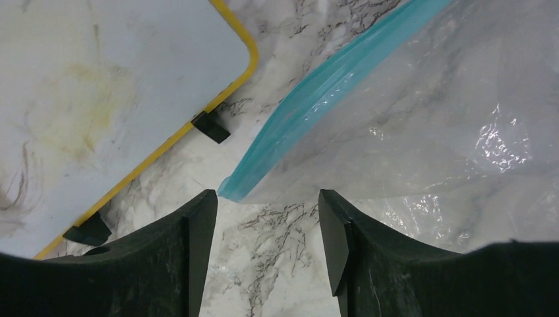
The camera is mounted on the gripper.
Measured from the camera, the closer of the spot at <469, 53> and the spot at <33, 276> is the spot at <33, 276>.
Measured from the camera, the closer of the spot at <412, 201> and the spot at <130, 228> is the spot at <412, 201>.
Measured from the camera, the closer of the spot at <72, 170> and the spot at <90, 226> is the spot at <72, 170>.
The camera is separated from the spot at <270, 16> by 0.22 metres.
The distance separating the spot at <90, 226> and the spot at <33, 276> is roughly 0.24 metres.
